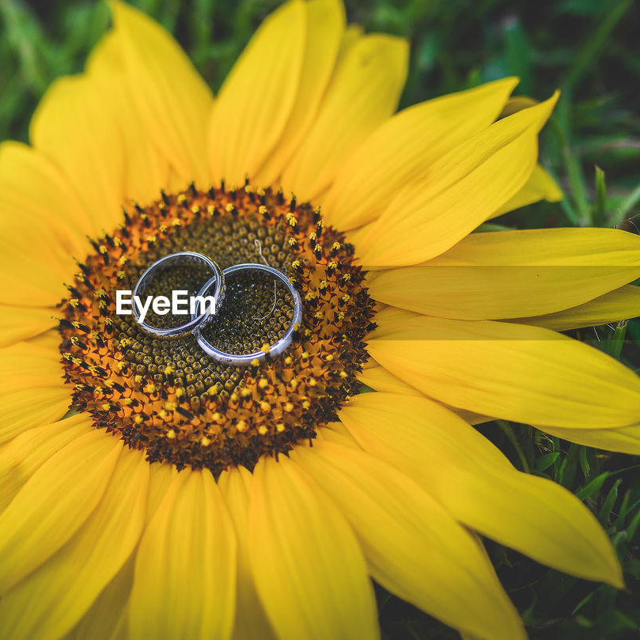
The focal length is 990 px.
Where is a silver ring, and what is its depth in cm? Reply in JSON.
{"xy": [277, 343], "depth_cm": 20.1}
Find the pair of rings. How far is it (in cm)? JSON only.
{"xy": [213, 310], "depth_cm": 20.7}
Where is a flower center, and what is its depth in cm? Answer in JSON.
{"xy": [244, 323], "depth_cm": 20.6}
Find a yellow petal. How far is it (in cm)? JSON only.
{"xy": [519, 272], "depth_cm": 19.6}
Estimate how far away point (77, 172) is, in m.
0.234
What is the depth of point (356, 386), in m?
0.198
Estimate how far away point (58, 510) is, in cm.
18.7
